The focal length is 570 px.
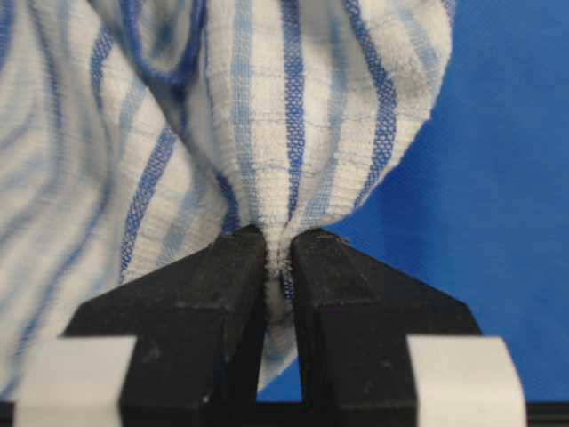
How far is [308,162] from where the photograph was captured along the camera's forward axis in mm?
137

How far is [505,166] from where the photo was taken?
0.731ft

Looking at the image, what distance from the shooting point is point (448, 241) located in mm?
226

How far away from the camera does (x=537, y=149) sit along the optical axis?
0.724ft

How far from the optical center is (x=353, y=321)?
89mm

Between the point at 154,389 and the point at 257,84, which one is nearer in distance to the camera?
the point at 154,389

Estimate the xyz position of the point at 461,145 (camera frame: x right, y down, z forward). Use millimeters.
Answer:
(74, -25, 222)

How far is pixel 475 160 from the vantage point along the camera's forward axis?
0.223m

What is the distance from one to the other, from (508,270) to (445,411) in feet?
0.572

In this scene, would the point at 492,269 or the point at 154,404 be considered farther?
the point at 492,269

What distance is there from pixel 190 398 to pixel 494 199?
0.608 feet

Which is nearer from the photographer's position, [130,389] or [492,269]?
[130,389]

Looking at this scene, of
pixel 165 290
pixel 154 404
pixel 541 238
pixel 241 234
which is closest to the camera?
pixel 154 404

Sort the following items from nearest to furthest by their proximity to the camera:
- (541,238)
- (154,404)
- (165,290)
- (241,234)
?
(154,404) < (165,290) < (241,234) < (541,238)

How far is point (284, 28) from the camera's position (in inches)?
5.73

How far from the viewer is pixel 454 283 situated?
228 millimetres

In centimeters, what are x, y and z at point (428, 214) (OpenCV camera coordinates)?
(6.1, 0.2, 22.5)

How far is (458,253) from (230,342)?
16.0 cm

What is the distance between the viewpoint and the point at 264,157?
0.447 feet

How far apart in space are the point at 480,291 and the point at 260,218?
0.131 m

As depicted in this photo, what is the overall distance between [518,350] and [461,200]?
0.065m

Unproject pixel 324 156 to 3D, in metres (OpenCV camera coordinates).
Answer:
(0.012, -0.013, 0.139)

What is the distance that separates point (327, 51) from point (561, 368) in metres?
0.168
